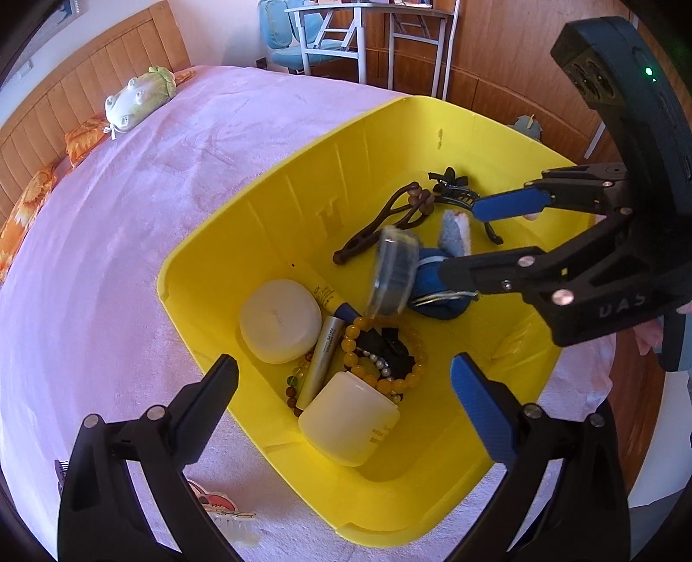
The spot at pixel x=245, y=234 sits eight inches from the camera.
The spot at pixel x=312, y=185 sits nine inches from the camera.
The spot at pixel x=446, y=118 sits ten inches from the camera.
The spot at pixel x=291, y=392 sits eight inches from the camera.
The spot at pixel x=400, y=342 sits nine inches from the camera.
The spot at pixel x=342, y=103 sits eighteen inches from the camera.
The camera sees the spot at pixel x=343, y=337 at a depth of nine inches.
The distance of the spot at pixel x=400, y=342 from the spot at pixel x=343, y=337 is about two inches.
